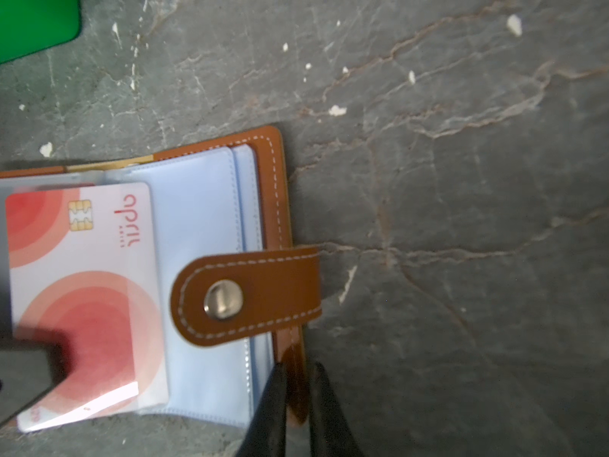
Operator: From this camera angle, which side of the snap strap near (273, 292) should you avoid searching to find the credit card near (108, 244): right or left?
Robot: Right.
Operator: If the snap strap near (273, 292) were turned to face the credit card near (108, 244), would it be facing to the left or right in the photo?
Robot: Left.
